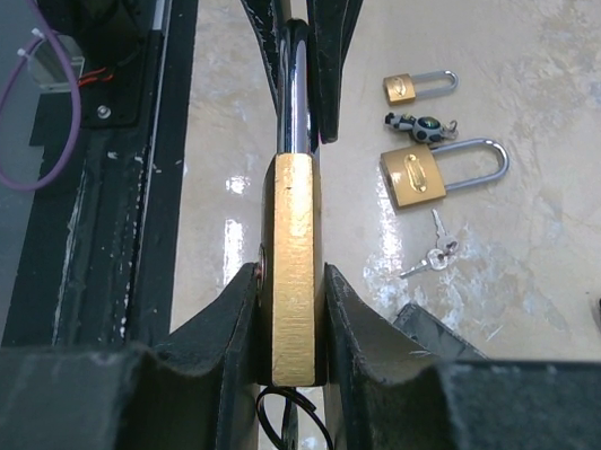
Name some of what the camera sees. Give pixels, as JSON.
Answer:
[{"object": "key", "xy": [293, 437]}]

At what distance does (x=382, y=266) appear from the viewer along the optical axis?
1.300ft

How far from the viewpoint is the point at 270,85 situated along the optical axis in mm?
148

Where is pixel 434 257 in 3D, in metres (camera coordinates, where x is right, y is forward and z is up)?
(0.118, 0.394, -0.029)

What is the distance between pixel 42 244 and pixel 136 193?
0.328 feet

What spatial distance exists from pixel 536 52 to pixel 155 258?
440 mm

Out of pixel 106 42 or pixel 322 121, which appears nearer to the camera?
pixel 322 121

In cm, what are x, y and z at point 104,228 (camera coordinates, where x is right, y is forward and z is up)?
(-18.9, 42.6, -0.3)

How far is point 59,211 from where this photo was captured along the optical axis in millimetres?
433

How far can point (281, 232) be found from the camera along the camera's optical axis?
0.315 ft

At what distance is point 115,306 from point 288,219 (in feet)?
1.157

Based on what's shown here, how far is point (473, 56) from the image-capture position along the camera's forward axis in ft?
1.523

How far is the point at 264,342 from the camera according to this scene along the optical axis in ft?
0.335

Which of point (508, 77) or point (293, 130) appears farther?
point (508, 77)

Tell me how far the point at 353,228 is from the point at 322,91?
27.2 cm

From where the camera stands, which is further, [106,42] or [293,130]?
[106,42]

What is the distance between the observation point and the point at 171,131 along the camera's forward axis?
1.527 ft

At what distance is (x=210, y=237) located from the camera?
0.419 m
